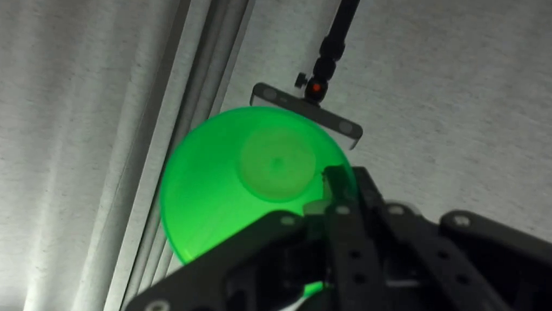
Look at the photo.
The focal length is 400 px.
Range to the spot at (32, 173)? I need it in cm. Around 133.5 cm.
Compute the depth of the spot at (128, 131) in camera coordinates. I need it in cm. Close to 122.4 cm.
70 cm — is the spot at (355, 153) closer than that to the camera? no
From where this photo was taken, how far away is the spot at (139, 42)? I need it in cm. Estimated at 115.1 cm.
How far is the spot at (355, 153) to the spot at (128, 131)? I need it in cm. 69.4 cm or so.
